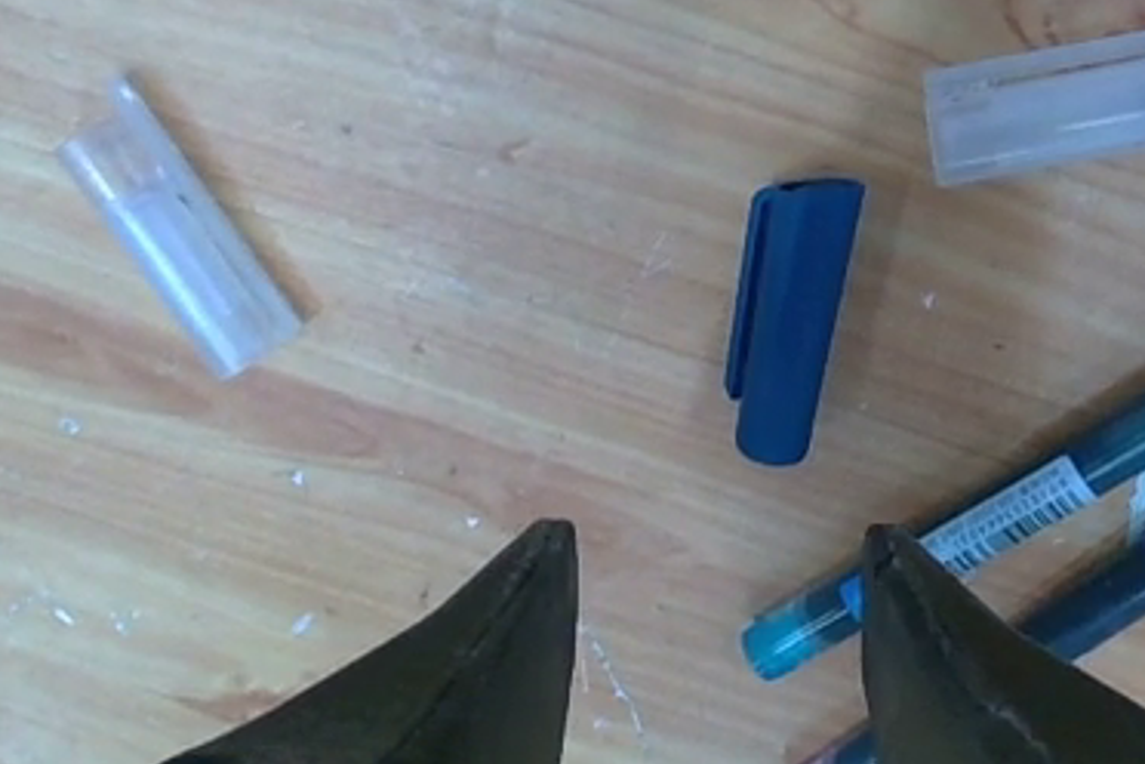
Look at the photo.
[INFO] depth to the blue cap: 16 cm
